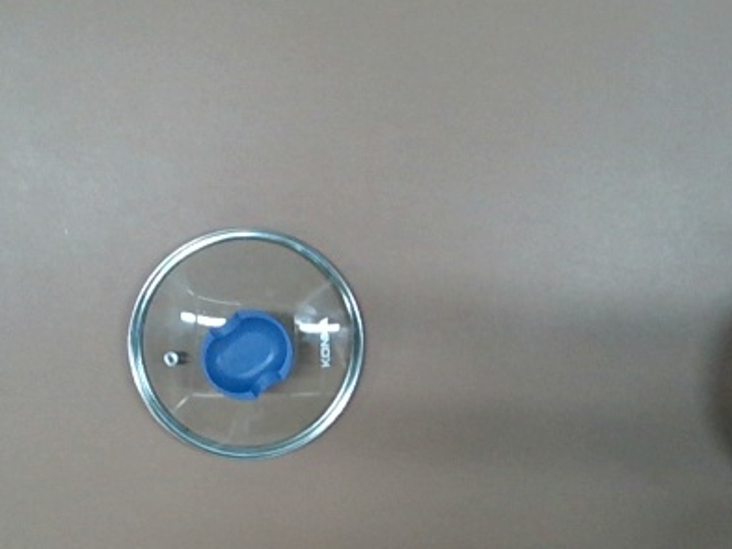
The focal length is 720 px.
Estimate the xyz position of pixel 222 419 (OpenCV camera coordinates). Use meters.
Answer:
(-0.108, 0.109, 0.530)

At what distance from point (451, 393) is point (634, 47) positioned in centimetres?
28.9

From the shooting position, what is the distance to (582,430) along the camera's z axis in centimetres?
57.2

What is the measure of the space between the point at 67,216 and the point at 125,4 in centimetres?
15.6

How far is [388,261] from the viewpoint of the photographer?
1.791 feet

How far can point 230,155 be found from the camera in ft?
1.726

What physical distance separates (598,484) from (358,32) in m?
0.390

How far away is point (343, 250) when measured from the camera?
1.774 ft

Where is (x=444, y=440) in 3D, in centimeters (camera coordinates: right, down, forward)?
(5.9, 12.8, 55.6)

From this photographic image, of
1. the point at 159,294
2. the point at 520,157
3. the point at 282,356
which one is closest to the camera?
the point at 282,356

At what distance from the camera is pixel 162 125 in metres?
0.518

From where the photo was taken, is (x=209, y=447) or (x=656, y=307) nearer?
(x=209, y=447)

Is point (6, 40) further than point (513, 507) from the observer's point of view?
No

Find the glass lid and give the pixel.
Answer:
(244, 347)

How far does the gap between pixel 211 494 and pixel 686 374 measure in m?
0.379

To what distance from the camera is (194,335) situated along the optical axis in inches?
20.68

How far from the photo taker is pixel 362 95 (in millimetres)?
539

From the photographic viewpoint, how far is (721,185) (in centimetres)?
58.2
